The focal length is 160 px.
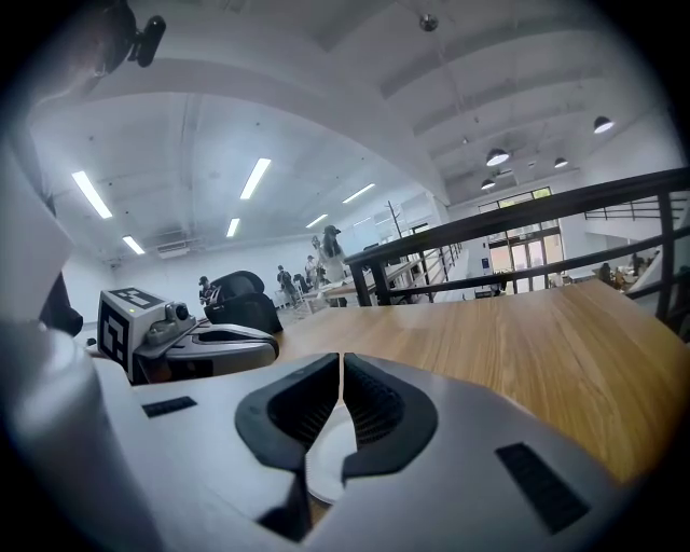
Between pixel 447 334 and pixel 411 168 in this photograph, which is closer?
pixel 447 334

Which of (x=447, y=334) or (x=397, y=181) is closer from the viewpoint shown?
(x=447, y=334)

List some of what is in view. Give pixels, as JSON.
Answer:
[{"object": "container", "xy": [325, 458]}]

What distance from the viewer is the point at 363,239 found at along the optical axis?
19.161 feet

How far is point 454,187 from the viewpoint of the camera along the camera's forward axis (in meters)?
5.605

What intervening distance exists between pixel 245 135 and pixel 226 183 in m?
1.451

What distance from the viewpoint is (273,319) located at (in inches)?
29.56

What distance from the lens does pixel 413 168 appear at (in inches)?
98.89

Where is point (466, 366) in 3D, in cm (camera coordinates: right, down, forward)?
(22.4, 16.5, 22.8)

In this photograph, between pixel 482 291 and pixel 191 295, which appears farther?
pixel 482 291

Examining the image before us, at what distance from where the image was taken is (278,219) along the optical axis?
19.146 ft

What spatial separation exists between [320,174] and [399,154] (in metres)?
2.831

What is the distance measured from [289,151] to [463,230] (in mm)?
3877

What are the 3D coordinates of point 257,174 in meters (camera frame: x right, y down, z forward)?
(-1.414, -1.675, 2.275)

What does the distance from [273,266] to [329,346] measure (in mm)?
6199

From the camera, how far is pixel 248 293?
2.232 feet

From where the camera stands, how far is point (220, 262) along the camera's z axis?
490.6cm

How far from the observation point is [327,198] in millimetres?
5774
